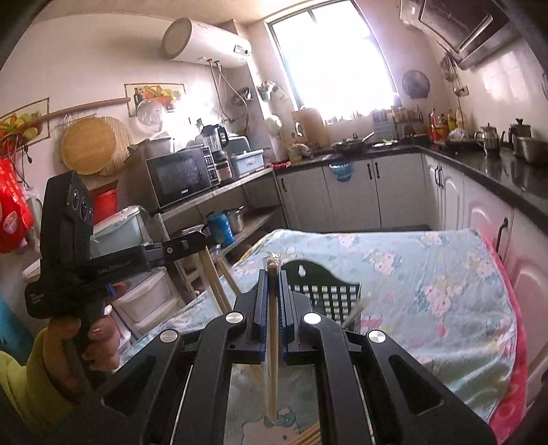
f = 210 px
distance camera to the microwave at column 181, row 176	41.2 inches
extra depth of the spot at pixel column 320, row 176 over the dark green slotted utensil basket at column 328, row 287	53.9 inches
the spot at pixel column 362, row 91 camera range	67.2 inches
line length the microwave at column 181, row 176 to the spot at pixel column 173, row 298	25.8 inches
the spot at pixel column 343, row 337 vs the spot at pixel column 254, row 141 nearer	the spot at pixel column 343, row 337
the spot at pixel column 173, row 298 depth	38.1 inches
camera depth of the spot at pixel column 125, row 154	40.0 inches
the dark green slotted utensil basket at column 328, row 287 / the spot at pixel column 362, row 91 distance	87.2 inches
